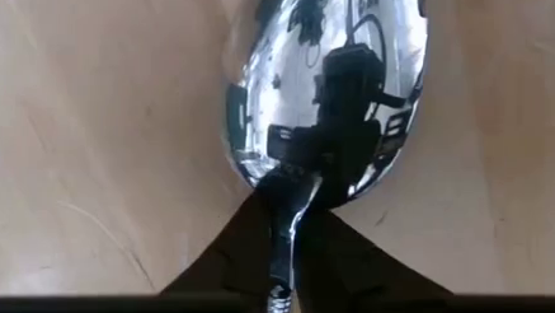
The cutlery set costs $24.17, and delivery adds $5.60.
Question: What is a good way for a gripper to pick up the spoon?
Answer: Grasp it gently by its handle

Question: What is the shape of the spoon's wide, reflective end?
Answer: A rounded oval

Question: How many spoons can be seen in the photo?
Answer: There is one spoon in the photo.

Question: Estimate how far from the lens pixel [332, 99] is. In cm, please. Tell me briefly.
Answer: 8.7 cm from the camera.

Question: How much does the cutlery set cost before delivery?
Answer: The cutlery set costs $24.17.

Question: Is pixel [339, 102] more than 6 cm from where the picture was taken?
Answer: yes

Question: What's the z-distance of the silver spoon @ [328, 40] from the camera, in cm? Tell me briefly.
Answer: Depth: 8.2 cm.

